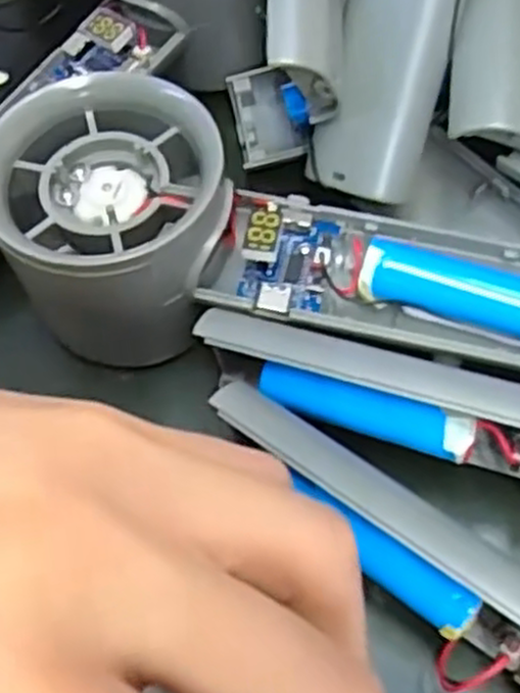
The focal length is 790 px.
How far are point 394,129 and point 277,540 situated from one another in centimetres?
12.5

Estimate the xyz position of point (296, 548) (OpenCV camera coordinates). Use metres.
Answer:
(0.006, 0.032, 0.129)

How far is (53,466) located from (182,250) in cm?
7.2

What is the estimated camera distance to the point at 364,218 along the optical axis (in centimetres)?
20.1

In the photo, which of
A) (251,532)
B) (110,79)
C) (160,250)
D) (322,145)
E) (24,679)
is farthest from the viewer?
(322,145)

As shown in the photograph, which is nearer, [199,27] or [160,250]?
[160,250]

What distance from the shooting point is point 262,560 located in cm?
12.7

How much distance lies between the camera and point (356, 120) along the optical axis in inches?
8.28

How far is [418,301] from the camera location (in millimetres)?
190

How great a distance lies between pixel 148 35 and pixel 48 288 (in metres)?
0.099

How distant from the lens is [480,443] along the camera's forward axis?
0.641 ft

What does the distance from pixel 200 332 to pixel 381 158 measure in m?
0.072

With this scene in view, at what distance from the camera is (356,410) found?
0.185 metres

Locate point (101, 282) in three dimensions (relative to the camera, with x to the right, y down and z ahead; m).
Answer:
(-0.035, -0.014, 0.174)

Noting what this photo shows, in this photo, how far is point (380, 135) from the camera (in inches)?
8.24

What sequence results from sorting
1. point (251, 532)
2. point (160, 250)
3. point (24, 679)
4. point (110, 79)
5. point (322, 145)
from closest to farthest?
point (24, 679)
point (251, 532)
point (160, 250)
point (110, 79)
point (322, 145)

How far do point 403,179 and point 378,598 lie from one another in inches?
4.31

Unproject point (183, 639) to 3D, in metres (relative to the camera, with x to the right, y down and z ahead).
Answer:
(-0.010, 0.040, 0.110)

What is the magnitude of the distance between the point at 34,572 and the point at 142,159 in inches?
4.51

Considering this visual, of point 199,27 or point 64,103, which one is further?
point 199,27

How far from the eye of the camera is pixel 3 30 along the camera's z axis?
0.284 meters

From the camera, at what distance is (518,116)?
190mm

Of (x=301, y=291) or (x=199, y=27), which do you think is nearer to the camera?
(x=301, y=291)
